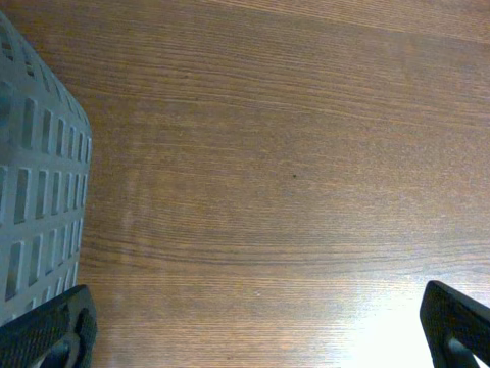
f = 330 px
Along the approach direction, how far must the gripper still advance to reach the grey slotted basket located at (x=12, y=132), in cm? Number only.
7.3
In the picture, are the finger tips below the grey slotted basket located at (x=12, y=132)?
yes
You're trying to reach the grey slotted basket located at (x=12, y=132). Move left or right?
left
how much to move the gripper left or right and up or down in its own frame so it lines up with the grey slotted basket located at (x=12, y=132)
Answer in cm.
11.1 to the left and 2.8 up
